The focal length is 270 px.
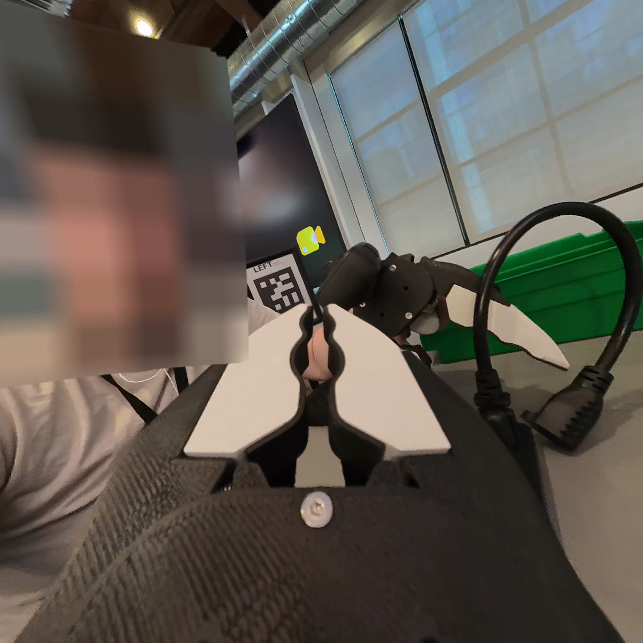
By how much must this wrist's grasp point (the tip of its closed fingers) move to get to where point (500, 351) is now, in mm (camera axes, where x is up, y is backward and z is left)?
(-47, -223, -245)

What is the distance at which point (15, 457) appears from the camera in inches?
10.26

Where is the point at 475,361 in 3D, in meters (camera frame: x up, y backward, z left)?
(-0.056, -0.380, -0.217)

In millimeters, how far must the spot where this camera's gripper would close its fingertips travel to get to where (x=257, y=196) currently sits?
1676

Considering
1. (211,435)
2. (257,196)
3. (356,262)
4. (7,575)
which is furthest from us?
(257,196)

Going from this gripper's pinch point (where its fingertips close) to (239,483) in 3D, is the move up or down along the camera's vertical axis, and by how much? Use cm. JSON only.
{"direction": "down", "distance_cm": 4.1}

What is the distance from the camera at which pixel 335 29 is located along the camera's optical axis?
2430 mm

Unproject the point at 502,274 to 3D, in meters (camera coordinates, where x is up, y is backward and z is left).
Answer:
(0.087, -0.502, -0.337)

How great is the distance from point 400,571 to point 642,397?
30.3 centimetres

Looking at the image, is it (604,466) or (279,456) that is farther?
(604,466)

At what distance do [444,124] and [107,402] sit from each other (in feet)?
10.036

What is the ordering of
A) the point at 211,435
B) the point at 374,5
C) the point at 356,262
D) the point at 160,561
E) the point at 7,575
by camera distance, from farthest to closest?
the point at 374,5 > the point at 7,575 > the point at 356,262 > the point at 211,435 > the point at 160,561

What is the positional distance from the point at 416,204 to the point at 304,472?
284.8 cm

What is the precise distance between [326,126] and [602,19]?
2079mm

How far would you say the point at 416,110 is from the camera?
2436mm

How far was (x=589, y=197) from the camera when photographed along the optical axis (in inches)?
82.54

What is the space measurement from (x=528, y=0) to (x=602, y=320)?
3095mm

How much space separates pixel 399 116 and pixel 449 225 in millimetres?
1115

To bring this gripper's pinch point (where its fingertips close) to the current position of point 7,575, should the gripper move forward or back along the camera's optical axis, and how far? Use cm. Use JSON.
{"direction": "forward", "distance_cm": 12.3}

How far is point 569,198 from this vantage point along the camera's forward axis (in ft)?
7.060

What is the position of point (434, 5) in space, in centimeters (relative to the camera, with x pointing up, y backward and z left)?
(256.0, -218.8, -91.9)

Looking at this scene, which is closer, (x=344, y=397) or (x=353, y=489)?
(x=353, y=489)

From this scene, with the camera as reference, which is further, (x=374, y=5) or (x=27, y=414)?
(x=374, y=5)

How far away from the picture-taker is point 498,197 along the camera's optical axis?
7.696ft

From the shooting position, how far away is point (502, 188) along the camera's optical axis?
7.603 feet

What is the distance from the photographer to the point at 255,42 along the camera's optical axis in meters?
2.074

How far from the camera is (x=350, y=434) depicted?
69 mm
